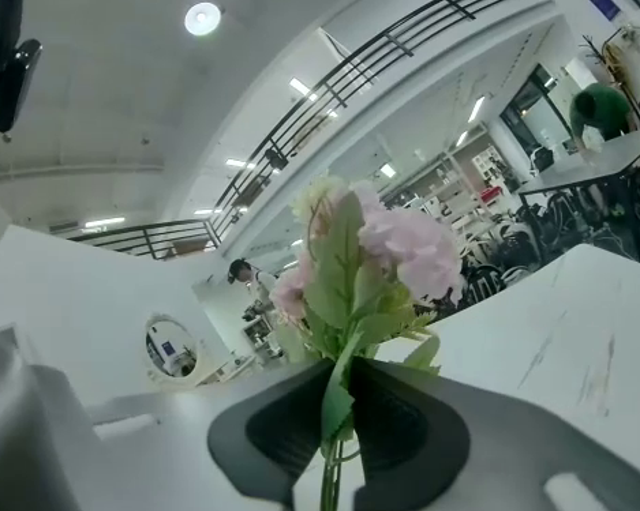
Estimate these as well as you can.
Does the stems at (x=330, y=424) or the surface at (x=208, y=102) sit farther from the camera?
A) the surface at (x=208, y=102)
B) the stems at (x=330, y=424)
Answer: A) the surface at (x=208, y=102)
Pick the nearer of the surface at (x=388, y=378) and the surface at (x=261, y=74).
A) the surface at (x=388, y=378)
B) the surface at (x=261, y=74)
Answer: A) the surface at (x=388, y=378)
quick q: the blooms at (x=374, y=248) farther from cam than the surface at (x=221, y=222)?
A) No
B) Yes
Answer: A) No
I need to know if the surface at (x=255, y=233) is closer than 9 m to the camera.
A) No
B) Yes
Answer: B) Yes
